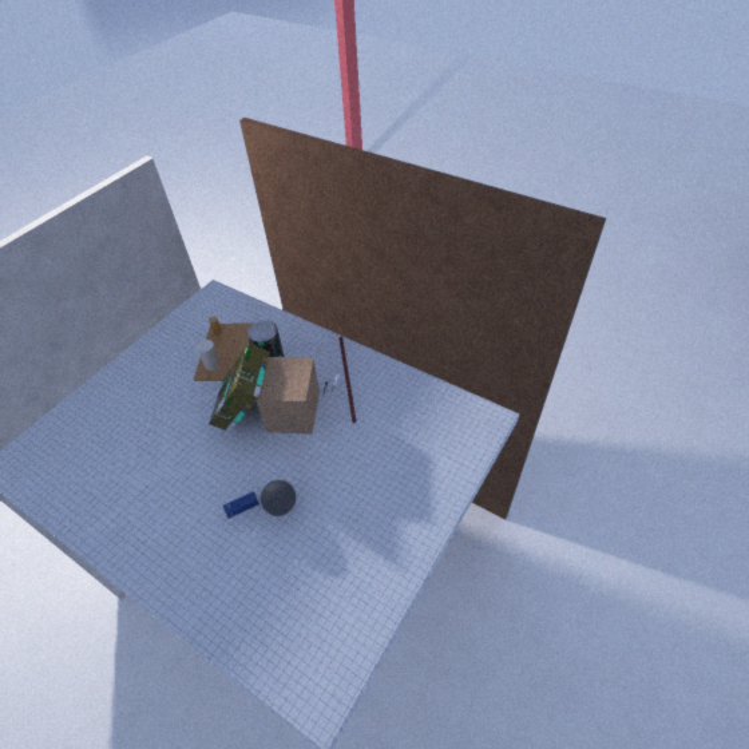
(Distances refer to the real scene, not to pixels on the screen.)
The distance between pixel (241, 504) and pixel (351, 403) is 317 mm.
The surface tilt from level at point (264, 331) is 2 degrees.
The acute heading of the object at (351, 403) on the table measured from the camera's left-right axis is 81 degrees.
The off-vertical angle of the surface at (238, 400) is 0 degrees.
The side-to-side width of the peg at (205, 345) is 37 mm.
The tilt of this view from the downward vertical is 40 degrees.
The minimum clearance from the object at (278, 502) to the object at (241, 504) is 12 mm.
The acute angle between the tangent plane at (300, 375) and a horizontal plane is 0 degrees.
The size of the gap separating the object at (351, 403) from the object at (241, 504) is 248 mm.
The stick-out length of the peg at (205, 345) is 64 mm.
